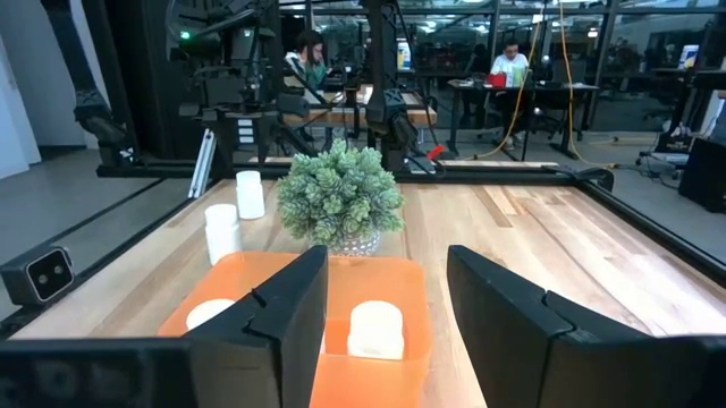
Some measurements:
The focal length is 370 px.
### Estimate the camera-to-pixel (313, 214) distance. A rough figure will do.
39 centimetres

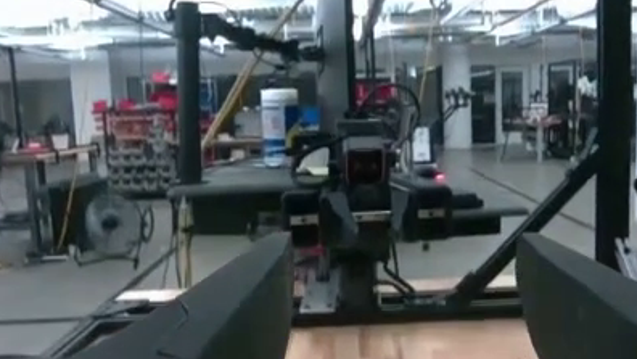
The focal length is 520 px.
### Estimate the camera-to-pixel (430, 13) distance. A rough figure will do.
463 centimetres

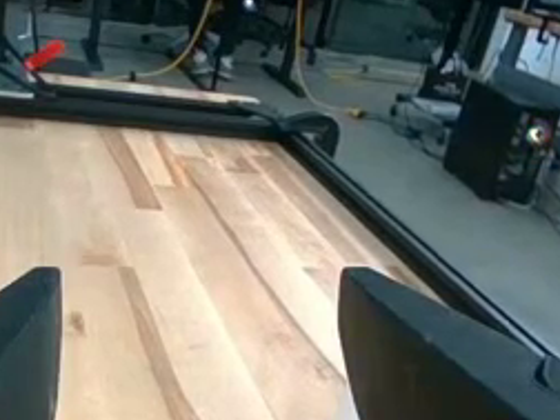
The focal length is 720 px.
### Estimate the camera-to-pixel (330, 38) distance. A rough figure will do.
470 centimetres

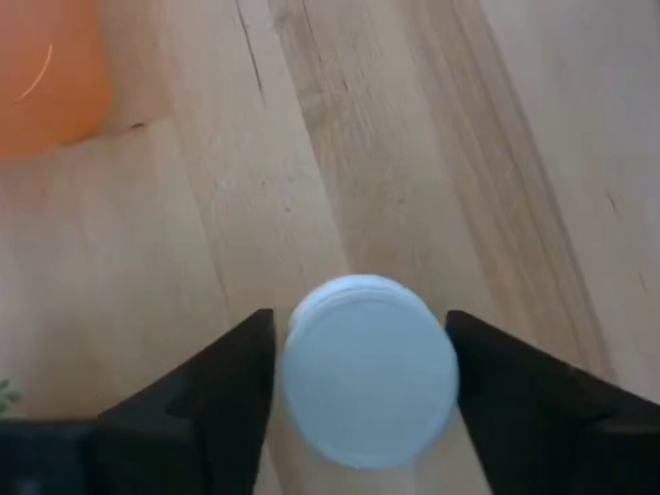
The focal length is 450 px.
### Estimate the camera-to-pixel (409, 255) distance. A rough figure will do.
17 centimetres

